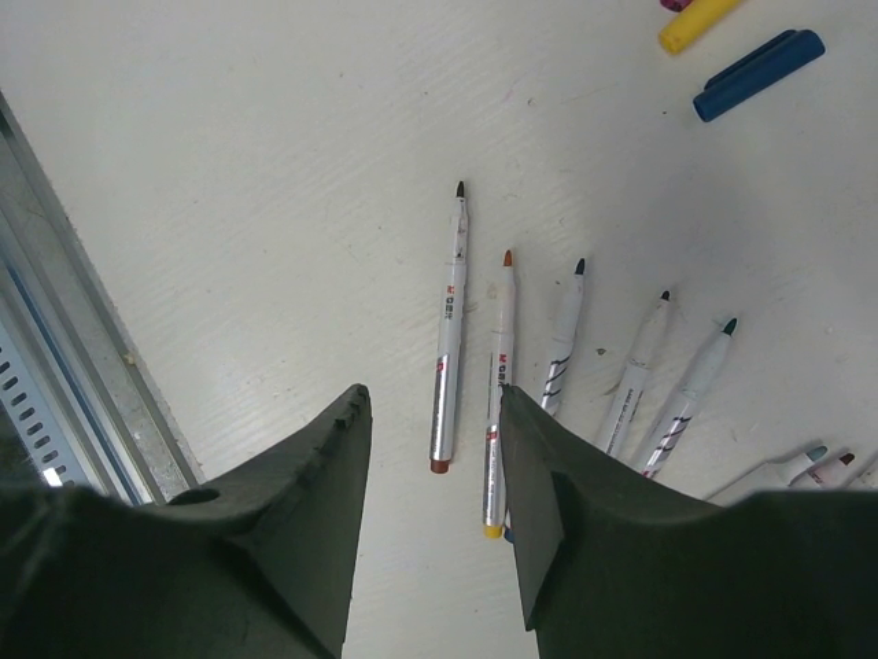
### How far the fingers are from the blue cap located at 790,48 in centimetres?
Approx. 17.6 cm

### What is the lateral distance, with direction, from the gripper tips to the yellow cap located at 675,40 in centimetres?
Right by 8.8 cm

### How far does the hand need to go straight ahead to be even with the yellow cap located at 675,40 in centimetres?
Approx. 12.7 cm

